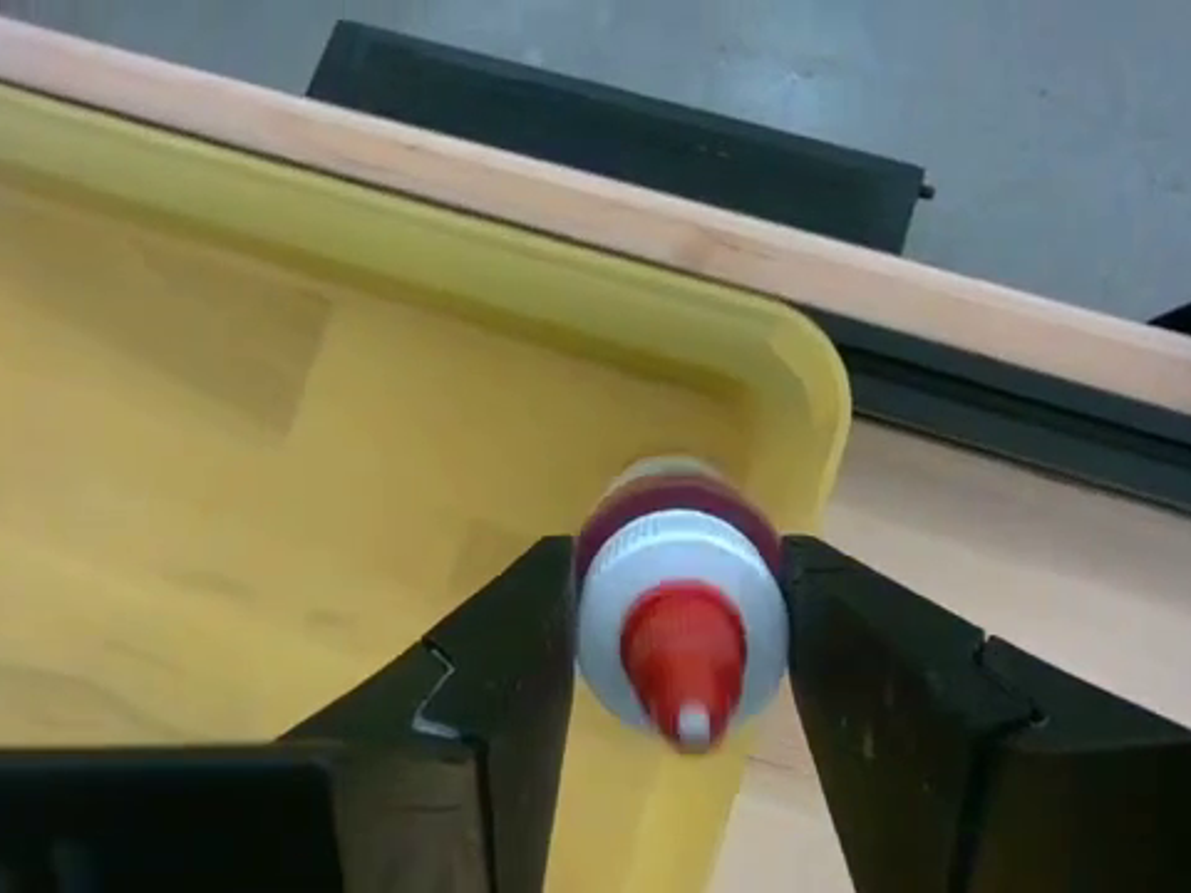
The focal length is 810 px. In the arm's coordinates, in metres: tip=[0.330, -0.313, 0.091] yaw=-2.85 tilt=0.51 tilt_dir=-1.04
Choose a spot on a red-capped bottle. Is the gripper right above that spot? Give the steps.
Red-capped bottle: at (676, 604)
Going straight down, the gripper lands at: (692, 578)
Gap right in the picture ≈ -0.001 m
Gap up in the picture ≈ -0.003 m
Picture right, in the arm's axes = (cos(yaw), sin(yaw)) = (cos(-2.85), sin(-2.85)) = (-0.958, -0.287)
Picture up, in the arm's axes = (-sin(yaw), cos(yaw)) = (0.287, -0.958)
Move = gap right × picture right + gap up × picture up = -0.001 × (-0.958, -0.287) + (-0.003) × (0.287, -0.958) = (0.000, 0.003) m
Goal = tip + move = (0.330, -0.313) + (0.000, 0.003) = (0.330, -0.310) m
Length of the move = √(0.000² + 0.003²) = 0.003 m
Lined up (within 0.02 m)? 0.003 < 0.02, so yes
